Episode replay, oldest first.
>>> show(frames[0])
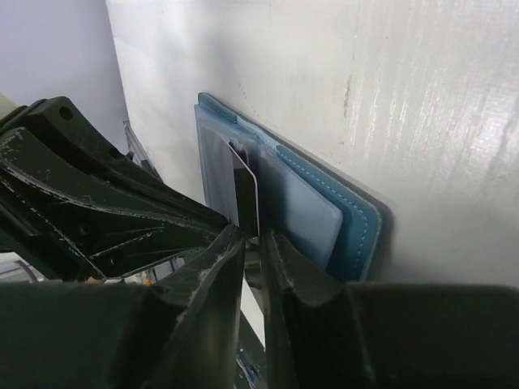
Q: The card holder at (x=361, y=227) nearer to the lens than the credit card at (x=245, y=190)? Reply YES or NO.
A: YES
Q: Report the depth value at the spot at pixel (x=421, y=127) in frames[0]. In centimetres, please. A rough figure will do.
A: 8 cm
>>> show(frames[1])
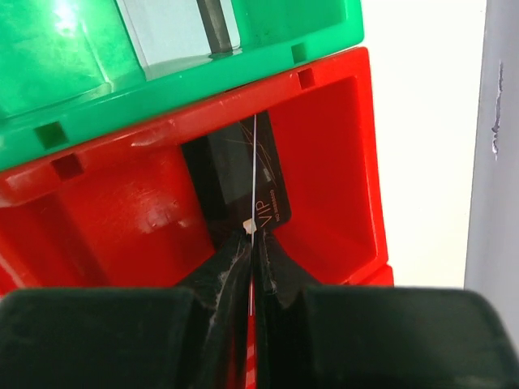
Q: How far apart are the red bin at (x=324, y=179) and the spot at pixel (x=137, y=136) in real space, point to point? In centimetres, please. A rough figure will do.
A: 12 cm
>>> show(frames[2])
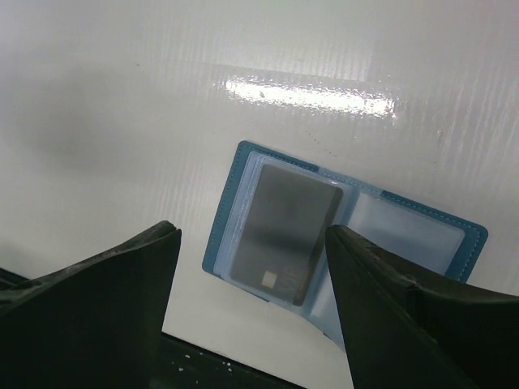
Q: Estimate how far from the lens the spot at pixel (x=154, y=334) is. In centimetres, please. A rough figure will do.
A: 12 cm
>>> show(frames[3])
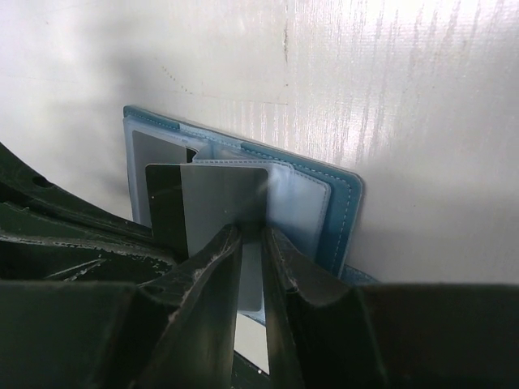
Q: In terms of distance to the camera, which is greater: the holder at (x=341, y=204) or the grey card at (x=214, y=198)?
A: the grey card
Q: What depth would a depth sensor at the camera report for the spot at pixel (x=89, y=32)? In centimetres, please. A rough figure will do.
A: 20 cm
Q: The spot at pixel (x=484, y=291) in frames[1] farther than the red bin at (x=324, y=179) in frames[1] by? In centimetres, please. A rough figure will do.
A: 25 cm
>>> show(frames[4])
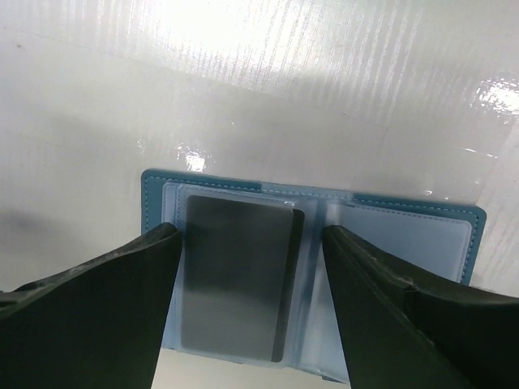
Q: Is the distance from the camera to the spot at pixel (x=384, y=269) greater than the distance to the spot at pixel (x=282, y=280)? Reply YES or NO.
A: NO
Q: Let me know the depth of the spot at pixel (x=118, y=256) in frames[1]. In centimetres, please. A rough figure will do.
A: 18 cm
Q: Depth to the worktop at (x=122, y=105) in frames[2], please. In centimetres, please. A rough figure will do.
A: 25 cm
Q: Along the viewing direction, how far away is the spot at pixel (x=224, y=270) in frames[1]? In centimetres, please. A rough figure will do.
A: 9 cm
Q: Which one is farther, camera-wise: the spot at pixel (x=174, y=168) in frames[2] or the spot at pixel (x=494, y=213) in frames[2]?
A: the spot at pixel (x=174, y=168) in frames[2]
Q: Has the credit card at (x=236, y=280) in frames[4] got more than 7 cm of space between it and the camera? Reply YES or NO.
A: YES
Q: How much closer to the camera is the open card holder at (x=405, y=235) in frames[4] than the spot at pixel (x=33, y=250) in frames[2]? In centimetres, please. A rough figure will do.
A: 15 cm
